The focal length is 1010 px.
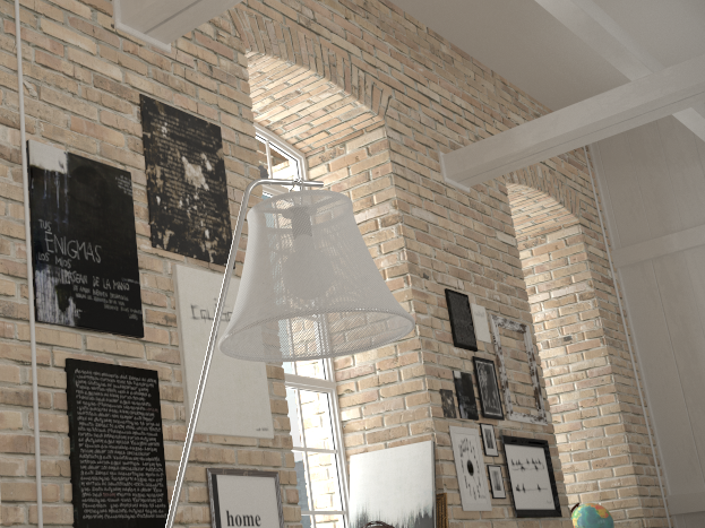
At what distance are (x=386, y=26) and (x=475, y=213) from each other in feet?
4.89

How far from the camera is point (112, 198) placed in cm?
435

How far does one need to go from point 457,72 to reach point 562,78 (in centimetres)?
139

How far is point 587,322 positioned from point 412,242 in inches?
121

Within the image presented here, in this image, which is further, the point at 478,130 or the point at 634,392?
the point at 634,392

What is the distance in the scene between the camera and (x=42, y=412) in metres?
3.72

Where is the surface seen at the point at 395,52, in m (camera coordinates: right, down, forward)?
(0.29, -1.48, 7.24)

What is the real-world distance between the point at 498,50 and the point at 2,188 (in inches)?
211

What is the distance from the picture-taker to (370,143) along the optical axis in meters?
6.84

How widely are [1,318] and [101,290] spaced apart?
54 cm

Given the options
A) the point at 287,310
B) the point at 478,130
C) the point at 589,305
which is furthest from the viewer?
the point at 589,305

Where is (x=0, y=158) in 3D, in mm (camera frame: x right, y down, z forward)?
(-1401, -425, 3889)

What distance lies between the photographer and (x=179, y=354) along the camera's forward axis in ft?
14.6

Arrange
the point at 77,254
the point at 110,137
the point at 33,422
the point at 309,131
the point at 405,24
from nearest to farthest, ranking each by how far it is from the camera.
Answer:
the point at 33,422 < the point at 77,254 < the point at 110,137 < the point at 309,131 < the point at 405,24

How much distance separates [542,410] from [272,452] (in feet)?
10.5

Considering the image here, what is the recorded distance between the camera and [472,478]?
6.39m

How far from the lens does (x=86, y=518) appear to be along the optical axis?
372 centimetres

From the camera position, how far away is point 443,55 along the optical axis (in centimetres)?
793

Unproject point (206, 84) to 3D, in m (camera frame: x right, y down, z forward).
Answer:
(-0.76, -0.94, 5.23)

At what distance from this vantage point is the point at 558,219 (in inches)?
369

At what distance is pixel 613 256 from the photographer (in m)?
9.84

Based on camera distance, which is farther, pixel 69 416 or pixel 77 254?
pixel 77 254
